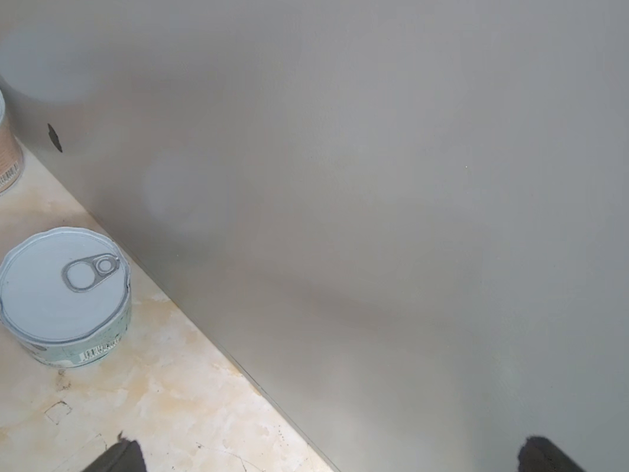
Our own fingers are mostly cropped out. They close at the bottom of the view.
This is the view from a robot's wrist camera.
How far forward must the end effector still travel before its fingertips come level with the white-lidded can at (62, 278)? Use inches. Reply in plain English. The along-axis distance from the fingertips to the white-lidded can at (62, 278) works out to 6.1 in.
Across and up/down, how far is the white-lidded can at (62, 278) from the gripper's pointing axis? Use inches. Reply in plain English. In the gripper frame, pointing the fingers straight at the white-lidded can at (62, 278) calls for a shift of 6.5 in left and 1.8 in down.
